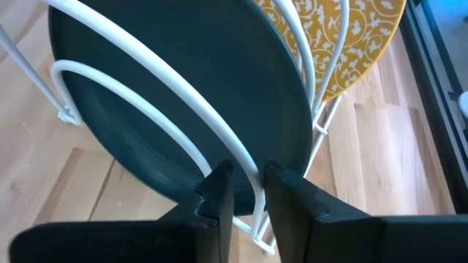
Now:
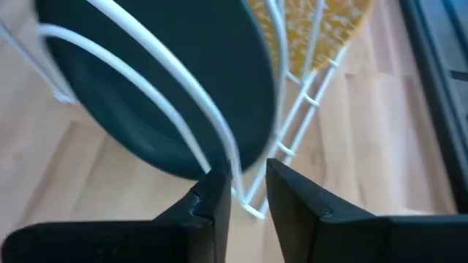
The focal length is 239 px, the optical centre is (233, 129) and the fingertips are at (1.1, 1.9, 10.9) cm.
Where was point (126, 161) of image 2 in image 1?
[135, 190]
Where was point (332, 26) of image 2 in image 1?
[348, 59]
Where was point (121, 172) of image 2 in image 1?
[128, 202]
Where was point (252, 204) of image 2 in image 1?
[263, 240]
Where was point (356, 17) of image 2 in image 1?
[373, 52]
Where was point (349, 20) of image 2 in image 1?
[367, 54]
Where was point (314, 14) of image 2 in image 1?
[331, 46]
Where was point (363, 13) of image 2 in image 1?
[382, 50]
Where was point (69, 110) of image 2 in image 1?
[73, 131]
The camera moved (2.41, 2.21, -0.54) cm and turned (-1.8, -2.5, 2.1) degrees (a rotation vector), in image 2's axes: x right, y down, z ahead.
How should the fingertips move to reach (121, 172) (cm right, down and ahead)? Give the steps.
Match in image 1: (128, 202)
Lens distortion: small
Corrected for the turn = (128, 202) rotated by (1.8, 2.5, -2.1) degrees = (144, 196)
Parallax in y = 196 - 172 = 24 px
Pixels from centre = 196 - 129 = 67 px
Depth = (focal length × move down - pixels from centre × move ahead) / parallax = (239 × 2.21 - 67 × (-0.54)) / 24 = (528.19 - (-36.18)) / 24 = 564.37 / 24 = 23.5 cm
Right of the camera ≈ -11.2 cm
Down from the camera ≈ 4.3 cm
Offset = (right, down, depth) - fingertips = (-11.2, 4.3, 23.5) - (1.1, 1.9, 10.9) = (-12.3, 2.4, 12.6) cm
Is that point where the fingertips would close? no
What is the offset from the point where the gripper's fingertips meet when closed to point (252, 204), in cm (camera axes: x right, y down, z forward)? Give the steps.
Match in image 1: (263, 240)
Lens distortion: small
Corrected for the turn = (263, 240) rotated by (1.8, 2.5, -2.1) degrees = (277, 230)
Parallax in y = 230 - 204 = 26 px
Pixels from centre = 230 - 129 = 101 px
Depth = (focal length × move down - pixels from centre × move ahead) / parallax = (239 × 2.21 - 101 × (-0.54)) / 26 = (528.19 - (-54.54)) / 26 = 582.73 / 26 = 22.4 cm
Right of the camera = (x - centre x) × depth / focal length = (252 - 233) × 22.4 / 239 = 1.8 cm
Down from the camera = (y - centre y) × depth / focal length = (204 - 129) × 22.4 / 239 = 7.0 cm
Offset = (right, down, depth) - fingertips = (1.8, 7.0, 22.4) - (1.1, 1.9, 10.9) = (0.7, 5.1, 11.5) cm
Is that point where the fingertips would close? no
